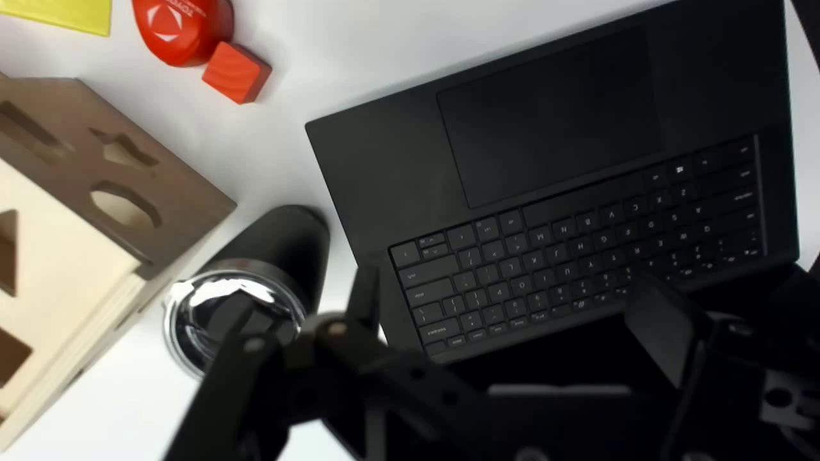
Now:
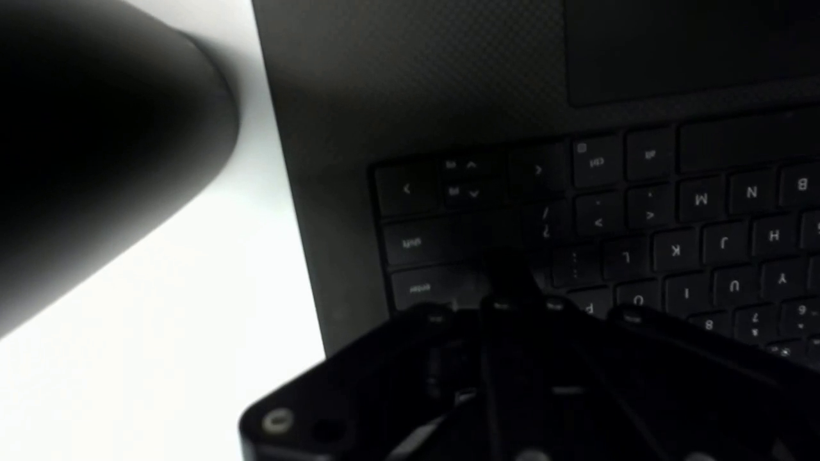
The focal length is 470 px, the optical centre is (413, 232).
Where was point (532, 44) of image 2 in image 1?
[447, 187]
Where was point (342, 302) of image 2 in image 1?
[386, 305]
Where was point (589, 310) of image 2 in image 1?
[499, 292]
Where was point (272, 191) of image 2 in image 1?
[349, 264]
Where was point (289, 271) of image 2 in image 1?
hidden
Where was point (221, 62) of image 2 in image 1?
[321, 217]
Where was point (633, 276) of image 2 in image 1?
[517, 274]
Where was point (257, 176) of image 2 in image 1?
[342, 259]
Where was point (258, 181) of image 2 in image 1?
[342, 261]
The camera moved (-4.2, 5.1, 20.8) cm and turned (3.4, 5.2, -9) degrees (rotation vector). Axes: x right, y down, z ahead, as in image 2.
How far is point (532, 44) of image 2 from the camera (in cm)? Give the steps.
Match in image 1: (447, 187)
Lens distortion: small
Corrected for the turn = (447, 187) rotated by (-3.4, -5.2, 9) degrees = (409, 218)
Shift in y = 218 − 44 = 174 px
Pixels from centre = 218 − 232 = -14 px
Depth = (focal length × move down − pixels from centre × move ahead) / shift = (470 × 5.1 − (-14) × 20.8) / 174 = (2397 − (-291.2)) / 174 = 2688.2 / 174 = 15.4 cm
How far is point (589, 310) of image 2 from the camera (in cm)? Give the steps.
Match in image 1: (499, 292)
Lens distortion: small
Corrected for the turn = (499, 292) rotated by (-3.4, -5.2, 9) degrees = (444, 329)
Shift in x = 444 − 589 = -145 px
Pixels from centre = 444 − 413 = 31 px
Depth = (focal length × move right − pixels from centre × move ahead) / shift = (470 × (-4.2) − 31 × 20.8) / (-145) = (-1974 − 644.8) / (-145) = -2618.8 / (-145) = 18.1 cm
